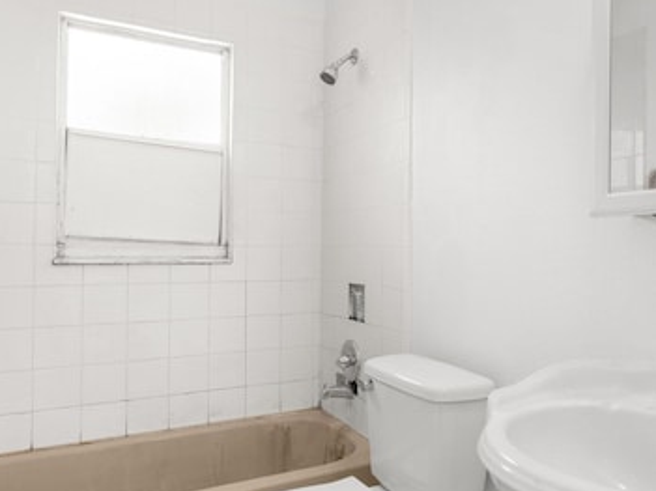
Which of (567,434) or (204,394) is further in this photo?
(204,394)

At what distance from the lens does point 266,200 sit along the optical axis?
2653mm

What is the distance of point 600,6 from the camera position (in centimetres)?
111

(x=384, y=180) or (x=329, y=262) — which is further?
(x=329, y=262)

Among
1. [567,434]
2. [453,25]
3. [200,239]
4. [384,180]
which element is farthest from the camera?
[200,239]

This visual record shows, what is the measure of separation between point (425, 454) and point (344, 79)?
1.71 metres

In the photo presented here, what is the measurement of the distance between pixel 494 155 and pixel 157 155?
1535 millimetres

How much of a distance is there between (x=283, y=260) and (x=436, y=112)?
3.71 ft

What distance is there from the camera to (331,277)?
260cm

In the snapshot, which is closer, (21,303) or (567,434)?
(567,434)

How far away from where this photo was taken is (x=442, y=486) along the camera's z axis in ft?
4.70

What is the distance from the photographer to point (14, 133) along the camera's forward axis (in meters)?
2.31

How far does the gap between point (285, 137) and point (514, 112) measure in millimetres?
1411

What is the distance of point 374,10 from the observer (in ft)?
7.53

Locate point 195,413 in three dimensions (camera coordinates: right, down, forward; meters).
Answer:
(-0.55, 0.74, 2.48)

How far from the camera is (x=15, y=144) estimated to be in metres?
2.31

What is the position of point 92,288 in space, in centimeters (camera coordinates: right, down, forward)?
(-90, 18, 237)

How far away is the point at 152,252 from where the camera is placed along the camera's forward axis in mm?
2491

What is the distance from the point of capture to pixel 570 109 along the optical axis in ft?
4.21

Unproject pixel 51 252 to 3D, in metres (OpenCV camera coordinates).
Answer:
(-1.03, 0.04, 2.33)

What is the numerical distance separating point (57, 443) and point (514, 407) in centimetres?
196

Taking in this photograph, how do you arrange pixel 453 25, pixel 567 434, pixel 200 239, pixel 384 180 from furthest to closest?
pixel 200 239
pixel 384 180
pixel 453 25
pixel 567 434

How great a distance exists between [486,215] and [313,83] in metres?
1.45
